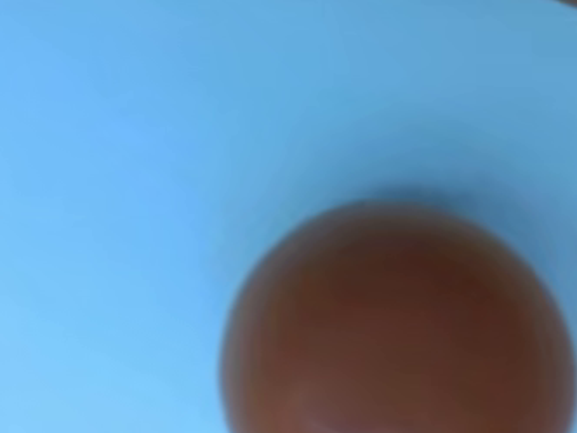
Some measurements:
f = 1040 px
Prompt: What's the distance from my viewpoint to the point near (398, 373)?
Response: 6.8 in

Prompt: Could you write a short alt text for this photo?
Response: A blurry close-up of a rounded reddish-brown object against a plain light blue surface.

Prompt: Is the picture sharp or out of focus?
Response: Out of focus

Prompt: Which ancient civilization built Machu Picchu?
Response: The Inca

Prompt: Can you tell how far the spot at (459, 305) is from the camera?
Response: 7.0 in

Prompt: How far from the camera would you say the spot at (28, 167) is?
Response: 9.0 in

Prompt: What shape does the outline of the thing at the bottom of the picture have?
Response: Rounded, like part of a circle

